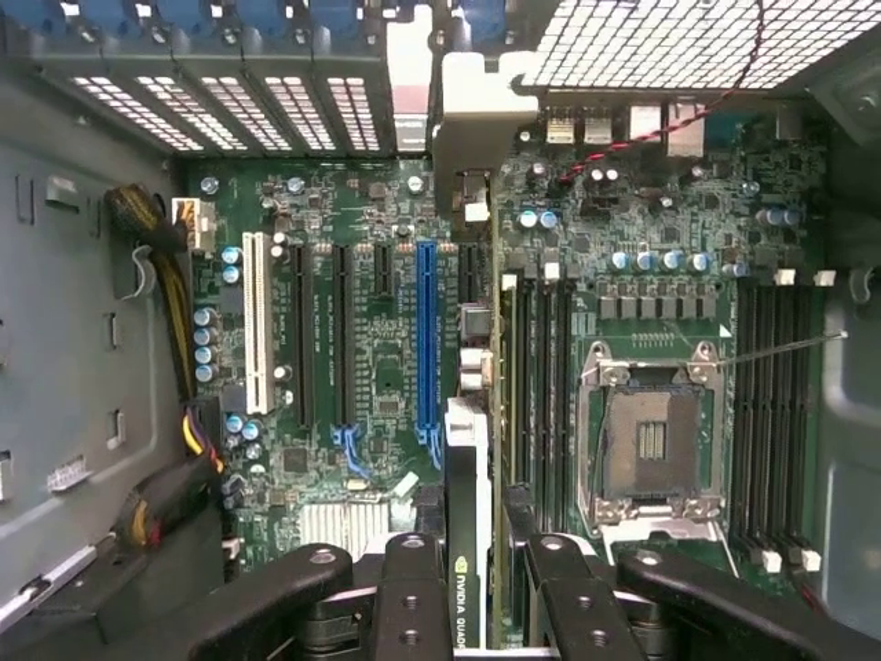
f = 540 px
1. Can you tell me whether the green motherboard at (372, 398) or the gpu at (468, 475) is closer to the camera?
The gpu.
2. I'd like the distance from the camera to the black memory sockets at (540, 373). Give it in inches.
10.7 inches.
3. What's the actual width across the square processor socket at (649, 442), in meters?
0.078 meters.
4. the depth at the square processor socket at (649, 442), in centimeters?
27.9 centimeters.
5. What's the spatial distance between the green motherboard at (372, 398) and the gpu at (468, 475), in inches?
5.5 inches.
